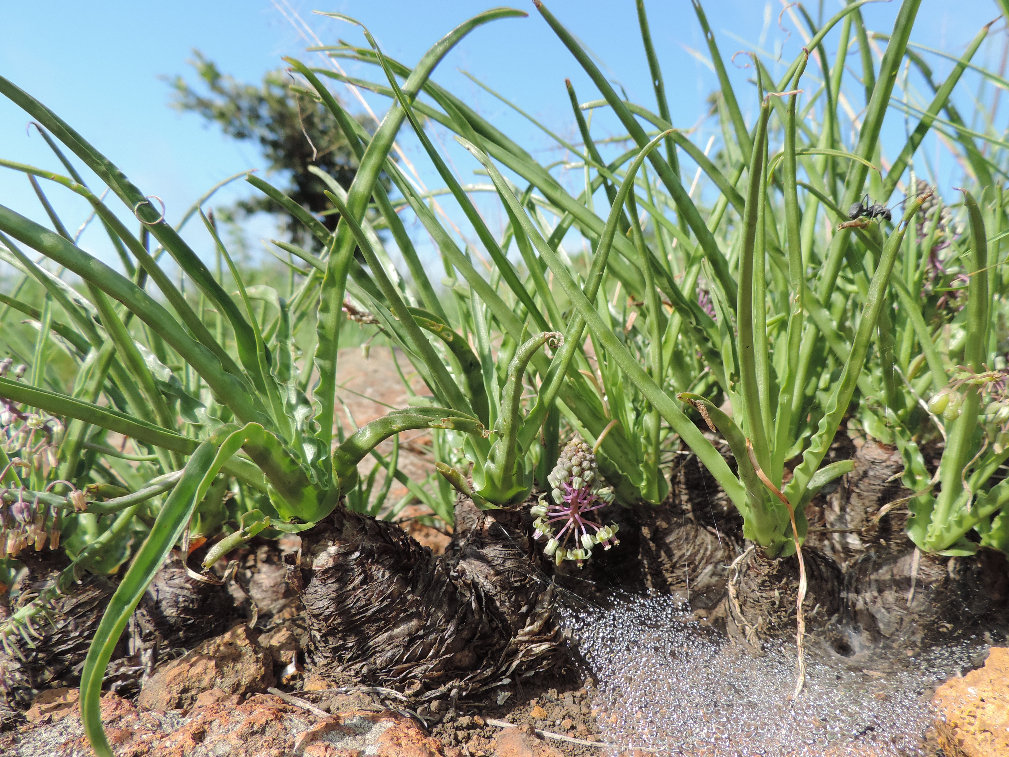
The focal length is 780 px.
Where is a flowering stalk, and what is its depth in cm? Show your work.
Pixel: (574, 507)
Opposite edges: (570, 560), (578, 439)
Size in pixels = √((578 - 570)² + (560 - 439)²) = 121 px
Actual size ≈ 2.6 cm
Distance from the camera = focal length · actual size / size in pixels = 780 · 2.6 / 121 = 16.8 cm
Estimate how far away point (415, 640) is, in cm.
16.4
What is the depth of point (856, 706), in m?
0.162
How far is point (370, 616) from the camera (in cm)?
16.0
